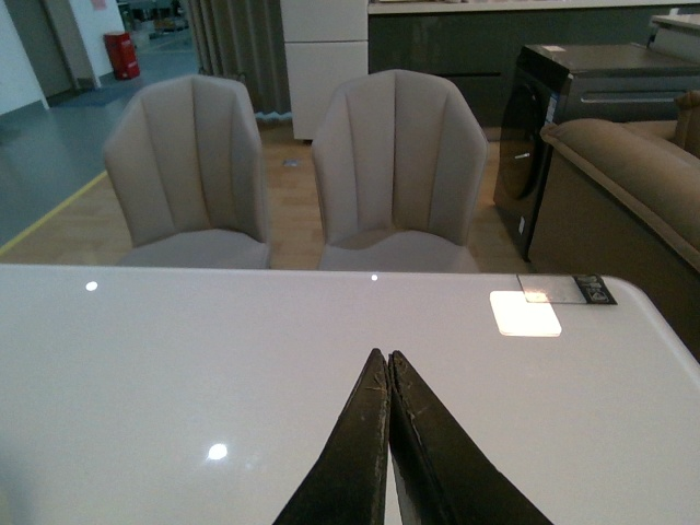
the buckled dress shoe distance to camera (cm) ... can't see any buckled dress shoe
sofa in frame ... yes
